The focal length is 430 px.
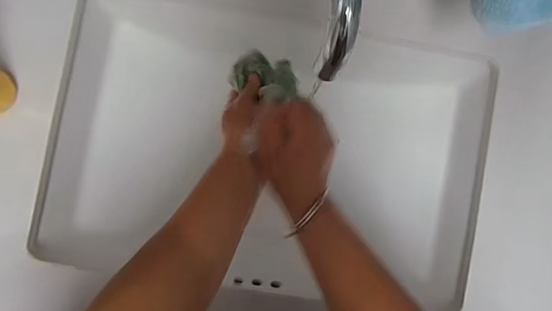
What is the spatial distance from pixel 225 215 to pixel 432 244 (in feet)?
1.141

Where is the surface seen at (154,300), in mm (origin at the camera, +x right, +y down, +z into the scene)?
(-95, 116, 356)

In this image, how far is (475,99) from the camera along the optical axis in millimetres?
573

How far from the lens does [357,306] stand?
399 mm

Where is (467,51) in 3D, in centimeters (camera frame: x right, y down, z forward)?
(26.1, -14.1, 56.2)

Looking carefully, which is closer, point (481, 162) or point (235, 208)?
point (235, 208)

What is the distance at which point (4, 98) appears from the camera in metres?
0.496

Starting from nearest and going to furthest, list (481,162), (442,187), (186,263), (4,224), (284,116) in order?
(186,263)
(284,116)
(481,162)
(442,187)
(4,224)

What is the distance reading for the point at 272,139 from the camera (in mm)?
420

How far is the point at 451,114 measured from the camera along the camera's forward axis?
593 millimetres

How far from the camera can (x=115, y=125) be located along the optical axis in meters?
0.628

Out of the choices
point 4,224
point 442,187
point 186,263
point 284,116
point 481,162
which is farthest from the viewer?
point 4,224

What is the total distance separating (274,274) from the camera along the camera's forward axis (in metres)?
0.571

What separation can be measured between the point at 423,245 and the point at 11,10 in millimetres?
615

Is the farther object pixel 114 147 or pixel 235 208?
pixel 114 147

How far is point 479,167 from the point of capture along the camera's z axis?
0.539 meters

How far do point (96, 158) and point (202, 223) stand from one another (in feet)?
0.954

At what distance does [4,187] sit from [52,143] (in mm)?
203

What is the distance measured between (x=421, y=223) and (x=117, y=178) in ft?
1.448

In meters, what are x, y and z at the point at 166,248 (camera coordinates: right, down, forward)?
(-0.092, 0.080, 0.381)

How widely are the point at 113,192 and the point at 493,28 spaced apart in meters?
0.527

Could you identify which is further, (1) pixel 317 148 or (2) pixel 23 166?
(2) pixel 23 166

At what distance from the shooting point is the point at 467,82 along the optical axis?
1.887 ft
